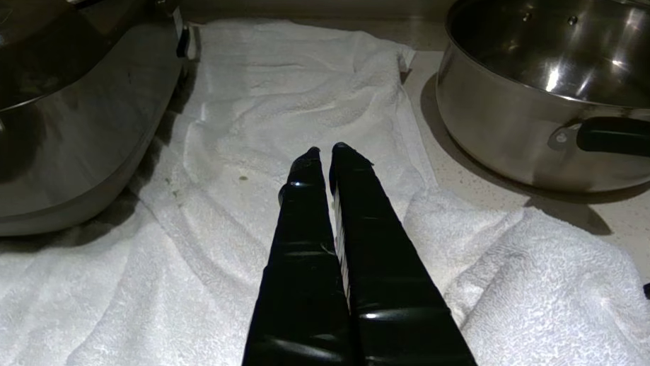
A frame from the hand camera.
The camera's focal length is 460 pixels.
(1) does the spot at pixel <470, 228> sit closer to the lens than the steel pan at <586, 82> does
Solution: yep
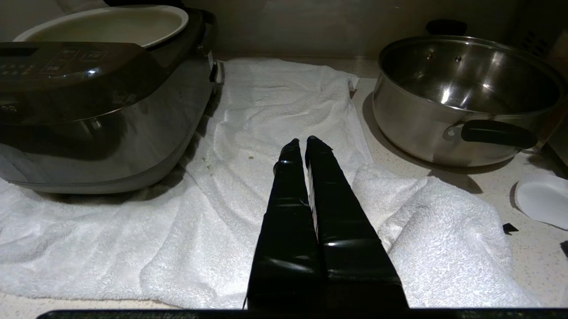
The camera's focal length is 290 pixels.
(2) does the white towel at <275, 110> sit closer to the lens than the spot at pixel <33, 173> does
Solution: nope
